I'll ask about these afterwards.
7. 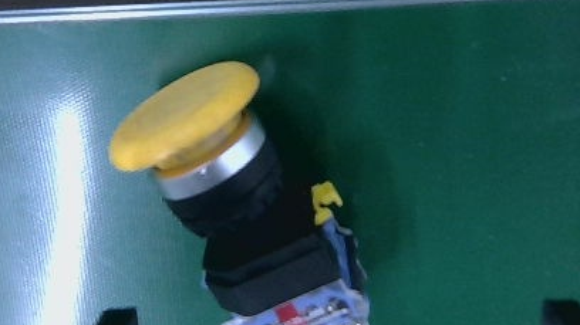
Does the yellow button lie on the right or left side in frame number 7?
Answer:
Left
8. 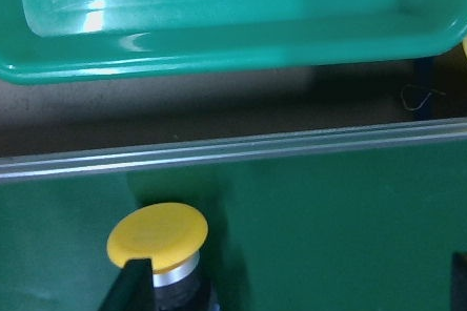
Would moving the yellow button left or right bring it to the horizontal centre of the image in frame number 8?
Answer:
Right
